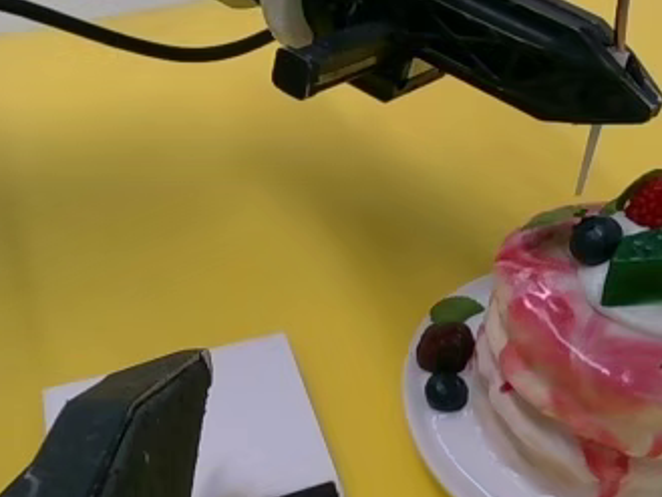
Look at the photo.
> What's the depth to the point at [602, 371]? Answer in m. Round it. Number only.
0.20
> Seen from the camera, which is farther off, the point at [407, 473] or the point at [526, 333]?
point at [407, 473]
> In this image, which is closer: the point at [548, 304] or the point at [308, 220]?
point at [548, 304]
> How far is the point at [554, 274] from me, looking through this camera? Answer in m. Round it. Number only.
0.21
